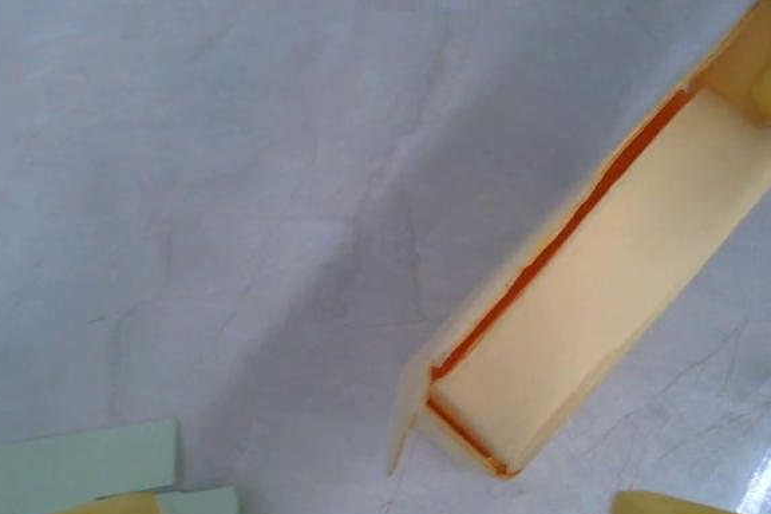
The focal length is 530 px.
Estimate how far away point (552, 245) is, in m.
0.163
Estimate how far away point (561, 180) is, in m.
0.288
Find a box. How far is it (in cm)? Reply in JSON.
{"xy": [601, 280], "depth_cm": 16.2}
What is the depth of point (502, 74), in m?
0.311
